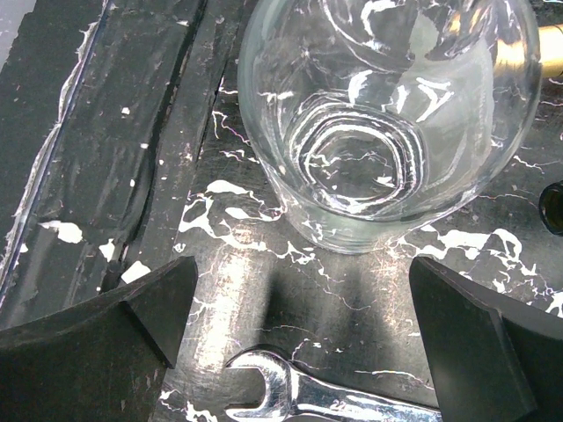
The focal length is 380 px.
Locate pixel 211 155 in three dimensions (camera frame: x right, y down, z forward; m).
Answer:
(-0.046, -0.037, 0.260)

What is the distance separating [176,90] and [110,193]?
8.6 centimetres

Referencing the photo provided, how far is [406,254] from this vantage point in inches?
9.24

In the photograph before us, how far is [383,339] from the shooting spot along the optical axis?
0.227 m

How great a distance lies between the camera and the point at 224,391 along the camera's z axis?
231mm

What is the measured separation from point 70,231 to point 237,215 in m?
0.113

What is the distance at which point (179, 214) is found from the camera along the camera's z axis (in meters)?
0.258

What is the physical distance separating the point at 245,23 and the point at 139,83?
0.289 feet

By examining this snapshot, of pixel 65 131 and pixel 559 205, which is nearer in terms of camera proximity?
pixel 559 205

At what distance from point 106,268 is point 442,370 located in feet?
0.718

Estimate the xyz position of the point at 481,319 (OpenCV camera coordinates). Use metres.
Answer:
(0.047, 0.025, 0.085)

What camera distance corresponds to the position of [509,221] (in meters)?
0.232

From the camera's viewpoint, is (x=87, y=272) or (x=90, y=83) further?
(x=90, y=83)

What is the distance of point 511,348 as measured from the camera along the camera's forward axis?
73 millimetres

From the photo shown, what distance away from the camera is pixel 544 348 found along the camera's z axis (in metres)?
0.062

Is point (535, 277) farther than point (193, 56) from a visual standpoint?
No

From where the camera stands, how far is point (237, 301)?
0.787 feet
